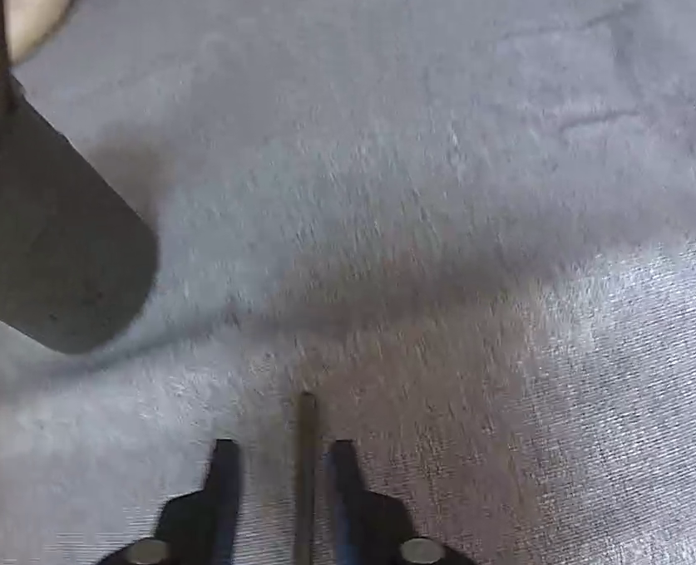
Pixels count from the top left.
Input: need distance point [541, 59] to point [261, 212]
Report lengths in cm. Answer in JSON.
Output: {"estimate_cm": 16.3}
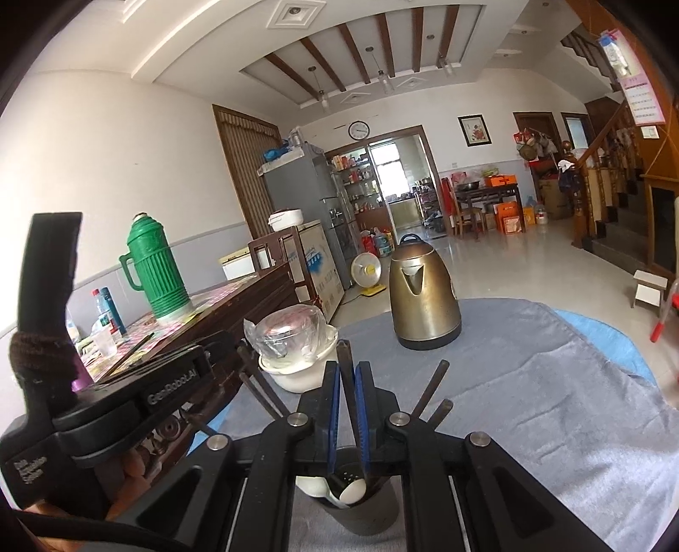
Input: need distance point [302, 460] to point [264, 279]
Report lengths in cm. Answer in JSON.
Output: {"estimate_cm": 81.7}
